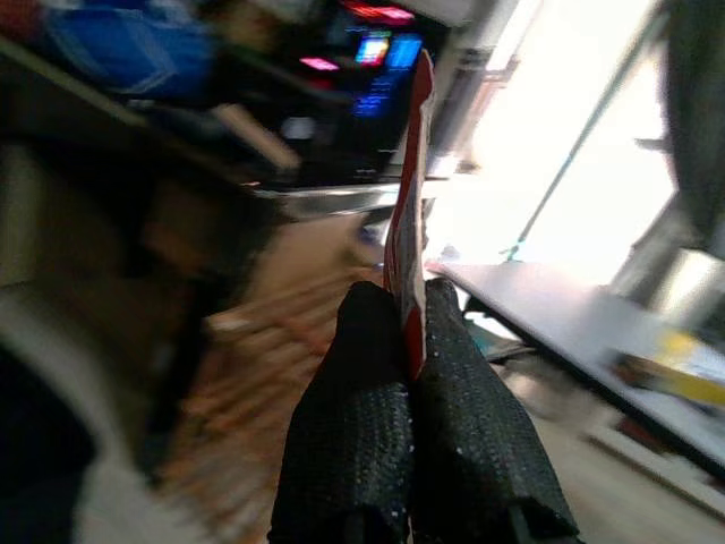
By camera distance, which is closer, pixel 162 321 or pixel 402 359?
pixel 402 359

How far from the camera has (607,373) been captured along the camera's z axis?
56.1 centimetres

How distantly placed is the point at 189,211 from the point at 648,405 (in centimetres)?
78.3

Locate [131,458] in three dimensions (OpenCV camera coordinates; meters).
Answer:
(-0.460, 0.385, 0.907)

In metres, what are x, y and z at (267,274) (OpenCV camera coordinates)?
(-0.167, 0.017, 0.806)

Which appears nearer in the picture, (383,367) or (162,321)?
(383,367)

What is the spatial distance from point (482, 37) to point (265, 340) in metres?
0.91

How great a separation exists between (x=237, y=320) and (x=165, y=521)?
41.3 cm

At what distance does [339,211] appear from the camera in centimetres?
87.5

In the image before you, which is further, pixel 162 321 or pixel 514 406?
pixel 162 321

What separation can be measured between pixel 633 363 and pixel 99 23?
1027 millimetres

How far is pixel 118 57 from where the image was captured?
2.684 feet

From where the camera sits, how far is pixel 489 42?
118.5 centimetres

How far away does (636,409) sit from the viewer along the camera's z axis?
1.743ft

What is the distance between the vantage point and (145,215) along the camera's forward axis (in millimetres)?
903

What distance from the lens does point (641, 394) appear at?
21.33 inches

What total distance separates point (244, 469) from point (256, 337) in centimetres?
36.8

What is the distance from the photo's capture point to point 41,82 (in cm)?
85.0

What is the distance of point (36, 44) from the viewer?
2.830 feet

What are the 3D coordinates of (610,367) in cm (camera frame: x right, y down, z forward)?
(31.2, 12.9, 57.6)

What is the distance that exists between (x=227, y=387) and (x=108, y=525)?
31.7 cm
